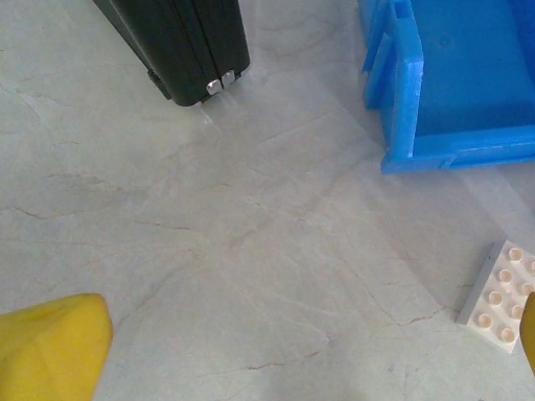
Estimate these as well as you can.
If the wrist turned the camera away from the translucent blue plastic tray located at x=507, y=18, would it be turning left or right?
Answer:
Left.
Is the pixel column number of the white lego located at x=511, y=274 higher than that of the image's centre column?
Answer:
Yes.
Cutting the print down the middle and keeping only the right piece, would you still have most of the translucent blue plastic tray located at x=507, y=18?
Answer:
Yes.
